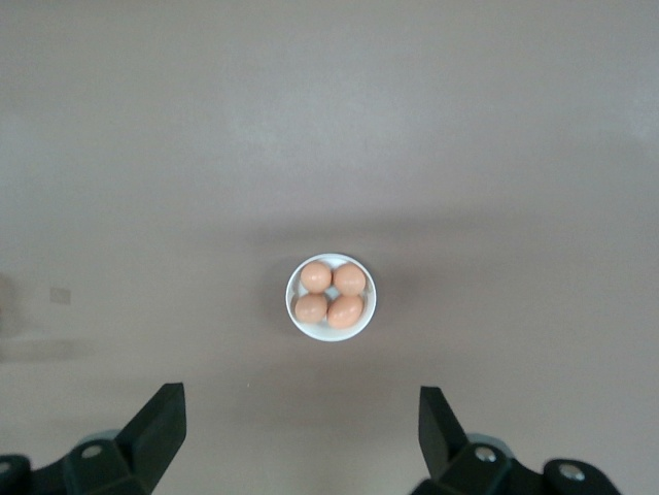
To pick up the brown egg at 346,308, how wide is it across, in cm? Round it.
5
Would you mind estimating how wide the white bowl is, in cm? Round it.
12
